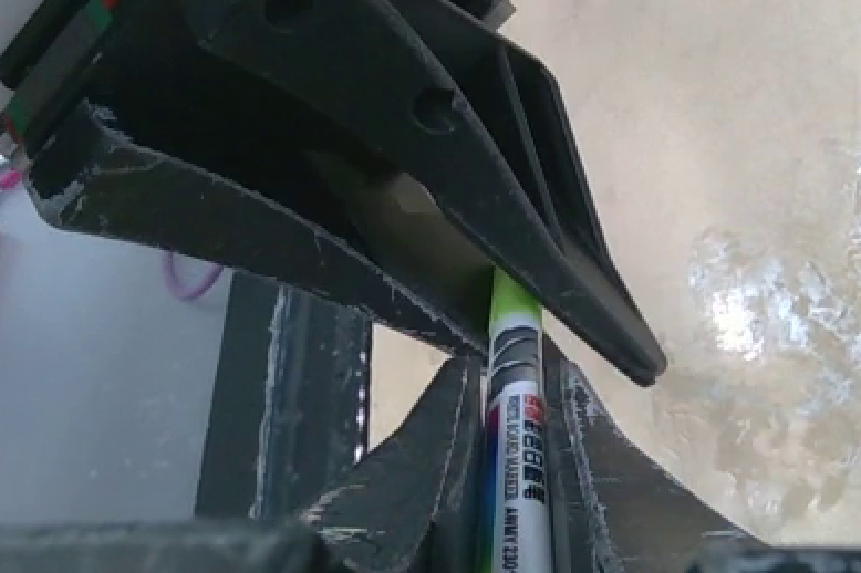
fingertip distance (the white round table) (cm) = no white round table in view
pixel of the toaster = not in frame
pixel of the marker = <516, 505>
